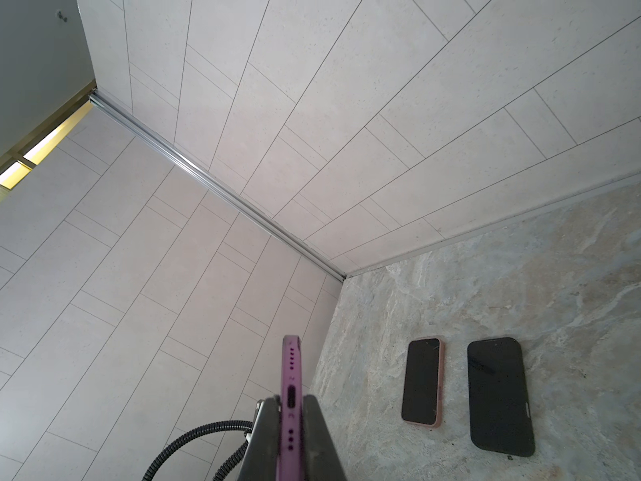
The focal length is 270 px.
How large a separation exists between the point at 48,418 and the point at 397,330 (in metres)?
0.81

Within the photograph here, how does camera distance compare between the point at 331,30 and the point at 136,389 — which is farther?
the point at 136,389

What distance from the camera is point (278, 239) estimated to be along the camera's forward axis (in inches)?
37.00

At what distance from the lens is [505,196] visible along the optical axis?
0.59 meters

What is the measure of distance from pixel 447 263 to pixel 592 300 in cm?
25.1

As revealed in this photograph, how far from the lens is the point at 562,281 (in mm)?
457

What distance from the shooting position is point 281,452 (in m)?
0.07

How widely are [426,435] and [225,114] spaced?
743 millimetres

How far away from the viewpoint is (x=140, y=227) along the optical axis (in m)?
0.71

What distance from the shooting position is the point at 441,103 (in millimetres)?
498

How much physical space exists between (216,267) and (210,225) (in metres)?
0.13

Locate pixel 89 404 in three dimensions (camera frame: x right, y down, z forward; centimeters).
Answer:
(-53.9, 35.8, 53.8)

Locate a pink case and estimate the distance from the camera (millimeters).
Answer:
[423,381], 511 millimeters

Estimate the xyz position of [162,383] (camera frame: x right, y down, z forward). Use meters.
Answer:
(-0.413, 0.348, 0.630)

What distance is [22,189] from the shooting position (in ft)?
1.94

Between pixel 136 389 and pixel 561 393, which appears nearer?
pixel 561 393

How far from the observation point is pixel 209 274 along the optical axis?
0.78 m

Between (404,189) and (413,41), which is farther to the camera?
(404,189)
